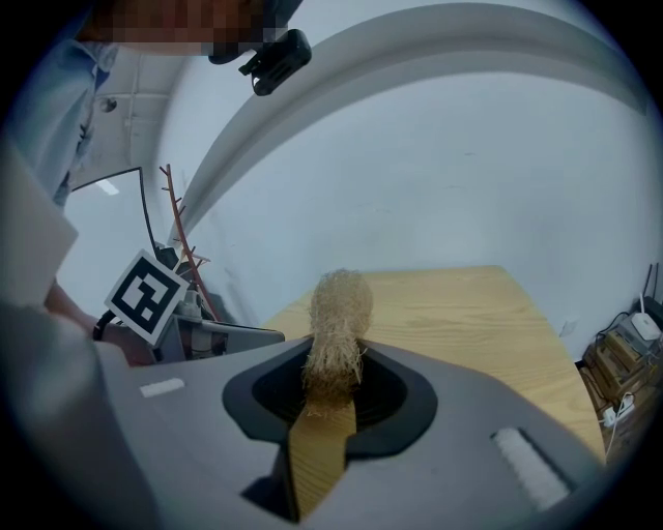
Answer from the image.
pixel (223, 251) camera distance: 108.2 centimeters
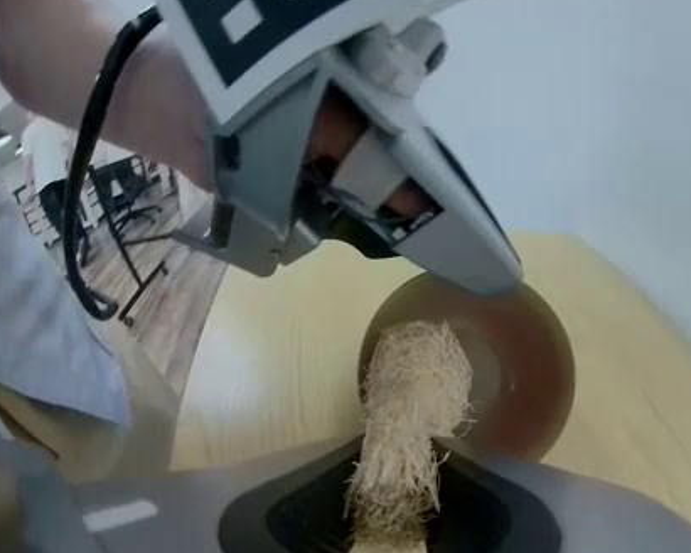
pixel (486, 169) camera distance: 64.8 centimeters
